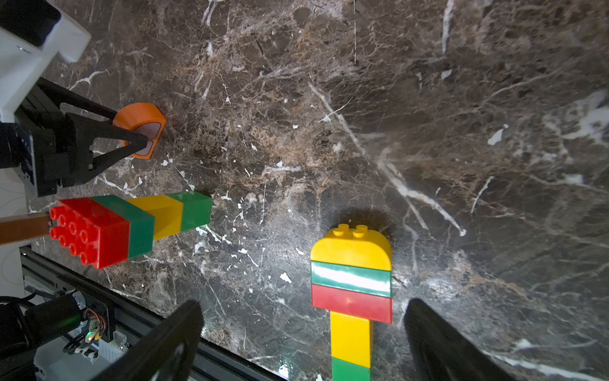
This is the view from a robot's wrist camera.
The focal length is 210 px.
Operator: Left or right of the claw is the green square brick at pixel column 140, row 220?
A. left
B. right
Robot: A
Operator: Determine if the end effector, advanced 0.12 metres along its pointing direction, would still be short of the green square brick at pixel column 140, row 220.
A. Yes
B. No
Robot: B
